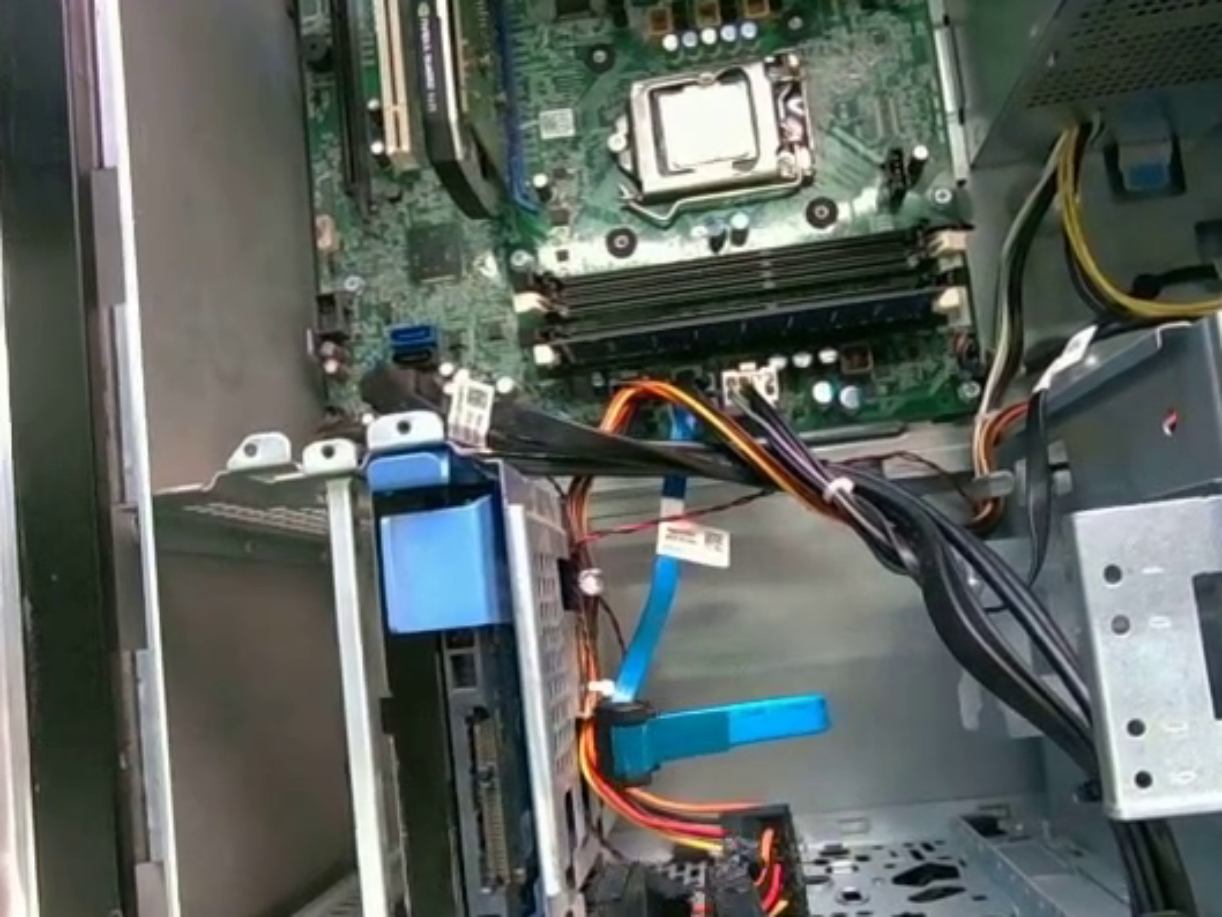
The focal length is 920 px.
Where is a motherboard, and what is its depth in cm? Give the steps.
Location: (587, 185)
Edge pixels: (317, 209), (966, 209)
Apparent size = 966 - 317 = 649 px
True size ≈ 24.6 cm
Distance from the camera = focal length * true size / apparent size = 920 * 24.6 / 649 = 34.9 cm
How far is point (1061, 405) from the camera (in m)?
0.253
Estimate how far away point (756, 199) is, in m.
0.339
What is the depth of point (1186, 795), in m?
0.175
